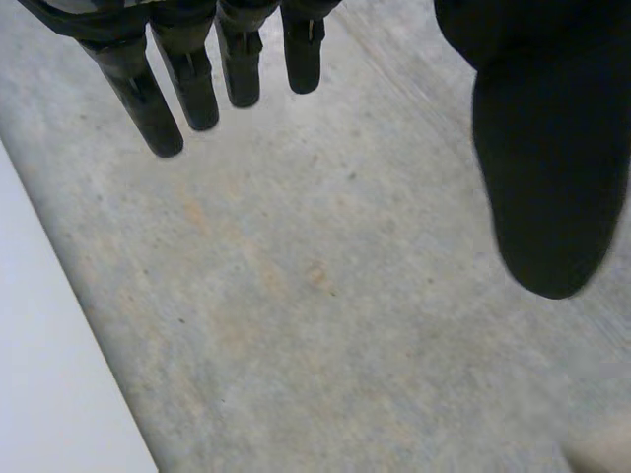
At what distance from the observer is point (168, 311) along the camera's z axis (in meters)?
0.55

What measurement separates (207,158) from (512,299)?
1.492 feet

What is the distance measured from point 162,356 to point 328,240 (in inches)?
11.21

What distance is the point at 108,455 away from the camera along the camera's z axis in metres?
0.48

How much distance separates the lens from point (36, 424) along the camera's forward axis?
44.8cm

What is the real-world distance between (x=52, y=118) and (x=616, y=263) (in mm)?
853

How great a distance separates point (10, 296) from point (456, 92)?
0.65m

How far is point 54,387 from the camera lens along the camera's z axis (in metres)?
0.48

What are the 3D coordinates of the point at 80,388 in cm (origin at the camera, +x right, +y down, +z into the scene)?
(-30.9, 19.5, 50.2)

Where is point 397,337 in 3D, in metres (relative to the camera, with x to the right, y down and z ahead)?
(0.101, 0.121, 0.479)

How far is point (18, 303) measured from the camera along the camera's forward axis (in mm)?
512

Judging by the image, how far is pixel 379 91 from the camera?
536mm

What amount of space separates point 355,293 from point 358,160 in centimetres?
17.9

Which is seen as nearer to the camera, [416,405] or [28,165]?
[416,405]

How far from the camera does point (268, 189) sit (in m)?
0.55

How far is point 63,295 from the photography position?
1.846 ft

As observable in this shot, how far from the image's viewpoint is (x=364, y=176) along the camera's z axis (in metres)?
0.52

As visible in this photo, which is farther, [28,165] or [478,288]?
[28,165]

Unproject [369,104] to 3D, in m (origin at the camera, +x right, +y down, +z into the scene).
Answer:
(0.073, -0.187, 0.536)

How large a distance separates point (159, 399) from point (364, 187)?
0.41 m

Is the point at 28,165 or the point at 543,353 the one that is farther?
the point at 28,165
